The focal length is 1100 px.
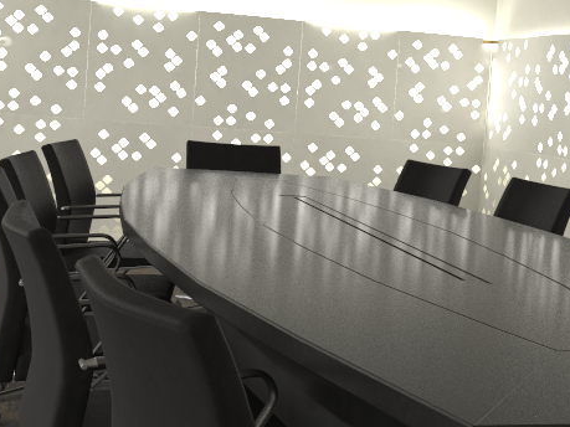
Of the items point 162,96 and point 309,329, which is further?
point 162,96

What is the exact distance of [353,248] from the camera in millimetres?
2529

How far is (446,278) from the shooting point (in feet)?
7.24

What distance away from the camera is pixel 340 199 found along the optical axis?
3.68m

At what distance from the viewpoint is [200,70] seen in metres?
6.23

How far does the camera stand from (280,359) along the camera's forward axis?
2440 mm

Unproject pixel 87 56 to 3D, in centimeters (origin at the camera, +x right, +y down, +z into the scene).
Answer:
(-108, -86, 608)

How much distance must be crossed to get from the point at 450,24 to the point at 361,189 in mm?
2848

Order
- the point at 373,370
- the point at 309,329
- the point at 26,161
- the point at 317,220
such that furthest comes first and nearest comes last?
the point at 26,161 → the point at 317,220 → the point at 309,329 → the point at 373,370

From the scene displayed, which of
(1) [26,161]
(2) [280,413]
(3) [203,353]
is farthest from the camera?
(1) [26,161]

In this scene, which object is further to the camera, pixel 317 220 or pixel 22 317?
pixel 317 220

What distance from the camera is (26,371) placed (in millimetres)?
2527

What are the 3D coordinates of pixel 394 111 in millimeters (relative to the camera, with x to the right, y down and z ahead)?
(650, -610, 6505)

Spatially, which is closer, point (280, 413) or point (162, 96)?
point (280, 413)

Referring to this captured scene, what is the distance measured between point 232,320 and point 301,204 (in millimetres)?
1636

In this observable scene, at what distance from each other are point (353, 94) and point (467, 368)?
5.04m

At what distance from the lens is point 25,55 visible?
19.7 ft

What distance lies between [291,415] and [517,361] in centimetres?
92

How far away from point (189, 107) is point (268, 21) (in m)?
0.67

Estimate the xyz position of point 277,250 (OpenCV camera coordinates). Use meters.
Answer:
(-0.02, 0.08, 2.43)

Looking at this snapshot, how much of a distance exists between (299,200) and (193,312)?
7.74 feet

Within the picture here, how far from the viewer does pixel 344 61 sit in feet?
21.5

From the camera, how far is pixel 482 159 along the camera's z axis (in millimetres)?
6668
